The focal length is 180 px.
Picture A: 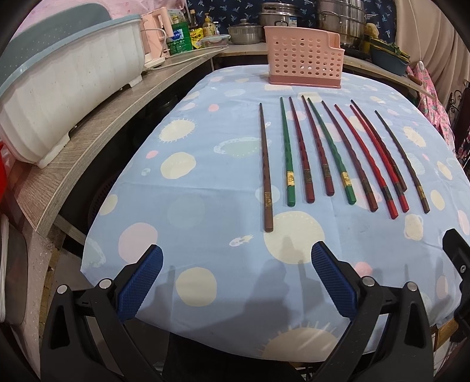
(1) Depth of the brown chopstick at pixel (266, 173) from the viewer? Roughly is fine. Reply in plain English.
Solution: Relative to the camera, the brown chopstick at pixel (266, 173) sits at a depth of 20 cm.
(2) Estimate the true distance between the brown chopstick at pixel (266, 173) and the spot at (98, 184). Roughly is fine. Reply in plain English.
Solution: The distance of the brown chopstick at pixel (266, 173) from the spot at (98, 184) is about 58 cm.
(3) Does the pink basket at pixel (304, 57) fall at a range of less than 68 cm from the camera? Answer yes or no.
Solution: Yes.
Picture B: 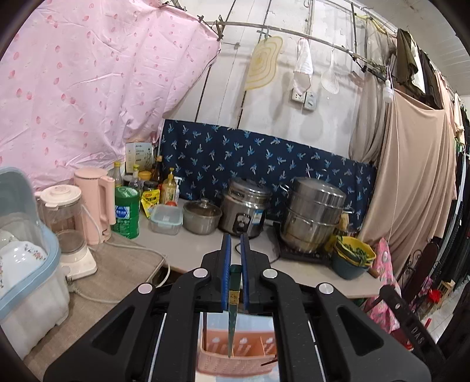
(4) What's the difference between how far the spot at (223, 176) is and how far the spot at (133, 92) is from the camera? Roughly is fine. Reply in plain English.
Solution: The range offset of the spot at (223, 176) beyond the spot at (133, 92) is 43 cm.
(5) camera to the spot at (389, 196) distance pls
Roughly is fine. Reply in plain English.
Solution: The distance from the camera to the spot at (389, 196) is 86 cm.
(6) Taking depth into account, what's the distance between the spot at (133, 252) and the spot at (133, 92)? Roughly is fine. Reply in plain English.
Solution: In the real scene, the spot at (133, 252) and the spot at (133, 92) are separated by 72 cm, point to point.
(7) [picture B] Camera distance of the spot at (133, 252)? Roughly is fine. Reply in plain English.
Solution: From the lens, the spot at (133, 252) is about 53 cm away.
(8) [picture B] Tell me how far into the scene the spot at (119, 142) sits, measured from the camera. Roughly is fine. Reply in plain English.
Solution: Measured from the camera, the spot at (119, 142) is 74 cm away.
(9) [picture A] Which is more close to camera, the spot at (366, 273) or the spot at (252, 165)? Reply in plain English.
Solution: Out of the spot at (366, 273) and the spot at (252, 165), closest to the camera is the spot at (366, 273).
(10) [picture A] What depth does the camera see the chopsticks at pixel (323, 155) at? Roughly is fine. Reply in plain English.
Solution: The camera's distance to the chopsticks at pixel (323, 155) comes out to 20 cm.
